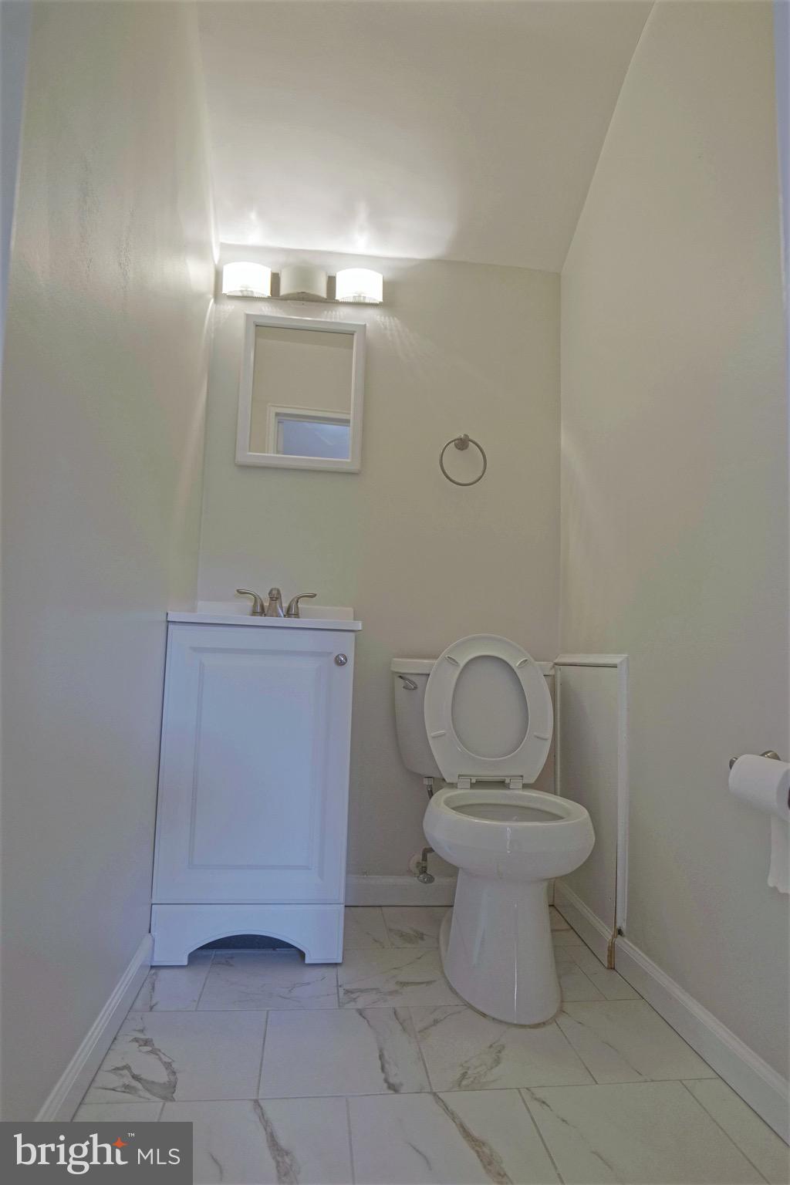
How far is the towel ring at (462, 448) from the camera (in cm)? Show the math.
Edges: (463, 433), (463, 488)
Physical size ≈ 17.8 cm
Size in the image = 488 - 433 = 55 px
Focal length ≈ 660 px
Distance from the camera = focal length · physical size / size in the image = 660 · 17.8 / 55 = 213.6 cm
